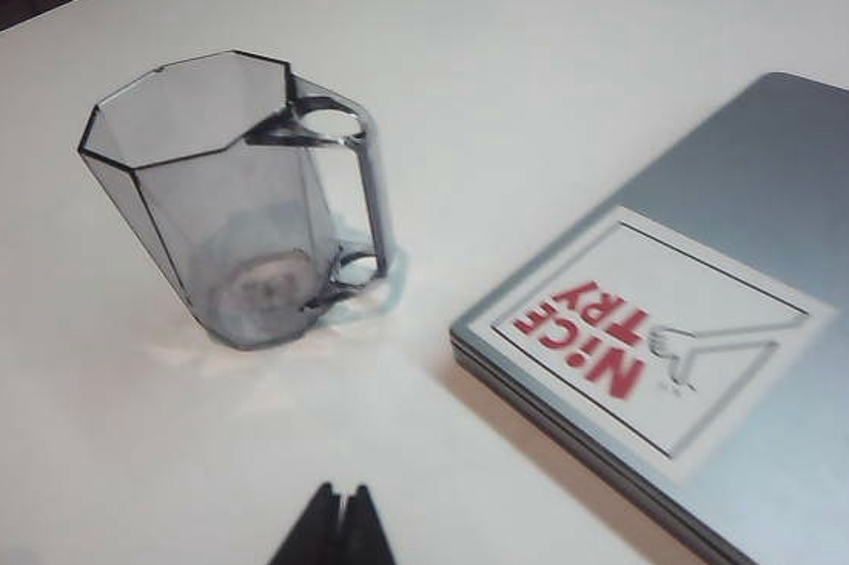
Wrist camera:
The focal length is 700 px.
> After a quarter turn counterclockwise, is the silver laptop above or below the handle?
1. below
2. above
2.
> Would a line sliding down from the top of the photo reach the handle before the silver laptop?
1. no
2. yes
2.
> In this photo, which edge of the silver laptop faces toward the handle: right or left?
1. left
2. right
1.
